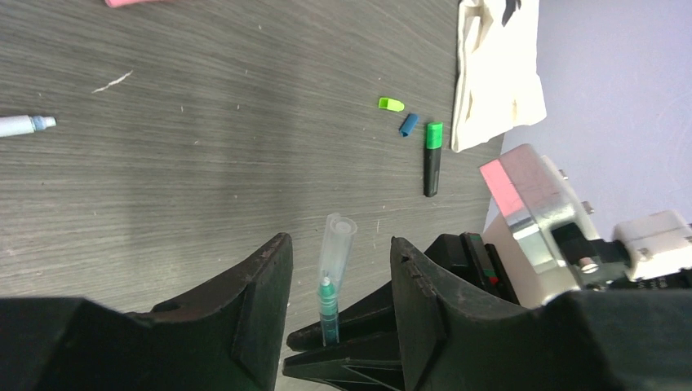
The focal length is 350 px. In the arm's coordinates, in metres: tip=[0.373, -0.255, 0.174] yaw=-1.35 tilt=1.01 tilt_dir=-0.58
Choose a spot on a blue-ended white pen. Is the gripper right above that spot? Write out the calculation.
Blue-ended white pen: at (15, 125)
Spot straight below the gripper: (339, 239)
Gap right in the picture ≈ -0.079 m
Gap up in the picture ≈ 0.045 m
Picture right, in the arm's axes = (cos(yaw), sin(yaw)) = (cos(-1.35), sin(-1.35)) = (0.219, -0.976)
Picture up, in the arm's axes = (-sin(yaw), cos(yaw)) = (0.976, 0.219)
Move = gap right × picture right + gap up × picture up = -0.079 × (0.219, -0.976) + 0.045 × (0.976, 0.219) = (0.027, 0.087) m
New position = tip + move = (0.373, -0.255) + (0.027, 0.087) = (0.400, -0.168) m
Distance to move = √(0.027² + 0.087²) = 0.091 m
Lined up (within 0.02 m)? 0.091 ≥ 0.02, so no
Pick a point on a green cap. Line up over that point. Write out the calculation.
Green cap: at (433, 138)
Spot straight below the gripper: (339, 239)
Gap right in the picture ≈ 0.332 m
Gap up in the picture ≈ 0.017 m
Picture right, in the arm's axes = (cos(yaw), sin(yaw)) = (cos(-1.35), sin(-1.35)) = (0.219, -0.976)
Picture up, in the arm's axes = (-sin(yaw), cos(yaw)) = (0.976, 0.219)
Move = gap right × picture right + gap up × picture up = 0.332 × (0.219, -0.976) + 0.017 × (0.976, 0.219) = (0.089, -0.320) m
New position = tip + move = (0.373, -0.255) + (0.089, -0.320) = (0.462, -0.575) m
Distance to move = √(0.089² + (-0.320)²) = 0.332 m
Lined up before moving (within 0.02 m)? 0.332 ≥ 0.02, so no
